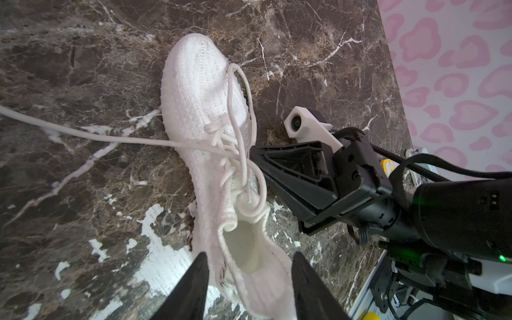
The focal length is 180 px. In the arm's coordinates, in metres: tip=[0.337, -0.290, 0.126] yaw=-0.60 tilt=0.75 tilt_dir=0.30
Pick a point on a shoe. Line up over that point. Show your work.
Shoe: at (199, 96)
Spot straight below the gripper: (207, 231)
Error right in the picture ≈ -0.003 m
Error up in the picture ≈ 0.116 m
Picture right, in the arm's axes = (cos(yaw), sin(yaw)) = (cos(-0.60), sin(-0.60)) = (0.825, -0.565)
Picture up, in the arm's axes = (-sin(yaw), cos(yaw)) = (0.565, 0.825)
Move = error right · picture right + error up · picture up = -0.003 · (0.825, -0.565) + 0.116 · (0.565, 0.825) = (0.063, 0.097) m
Target = tip + move = (0.337, -0.290) + (0.063, 0.097) = (0.400, -0.193) m
Distance to move = √(0.063² + 0.097²) = 0.116 m
Lined up to begin with (within 0.02 m)? 0.116 ≥ 0.02, so no
